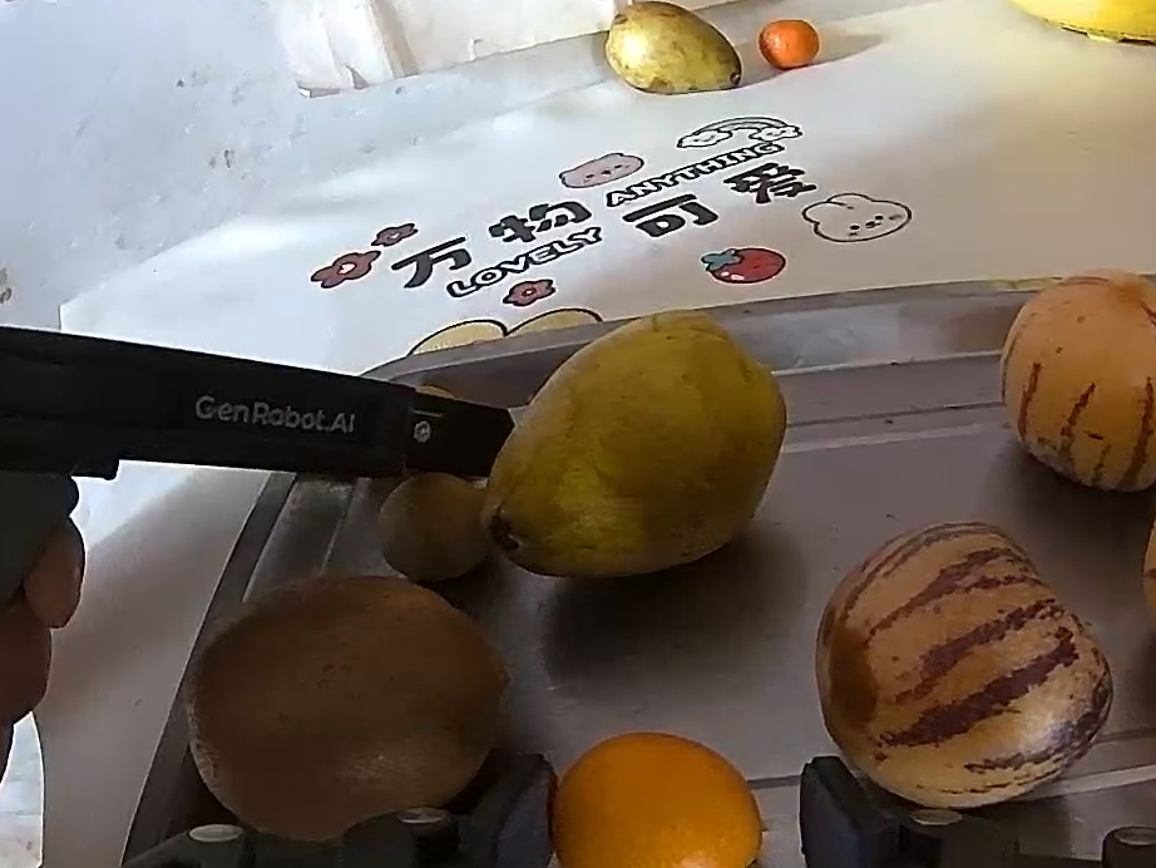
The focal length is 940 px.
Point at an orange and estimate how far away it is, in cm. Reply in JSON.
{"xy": [656, 818], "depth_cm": 12.8}
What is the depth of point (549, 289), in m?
0.330
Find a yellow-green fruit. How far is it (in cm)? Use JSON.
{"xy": [642, 455], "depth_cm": 18.9}
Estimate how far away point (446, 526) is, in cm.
22.4
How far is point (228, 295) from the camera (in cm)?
38.3
